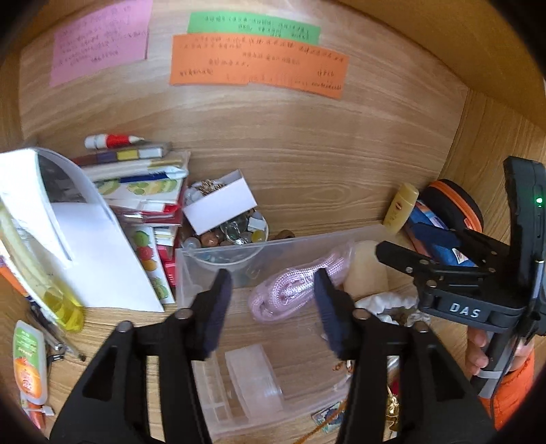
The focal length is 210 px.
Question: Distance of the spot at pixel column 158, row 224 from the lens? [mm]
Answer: about 156 mm

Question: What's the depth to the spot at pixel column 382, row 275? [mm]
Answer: about 205 mm

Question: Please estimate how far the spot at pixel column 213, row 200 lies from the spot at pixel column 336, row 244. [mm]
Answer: about 148 mm

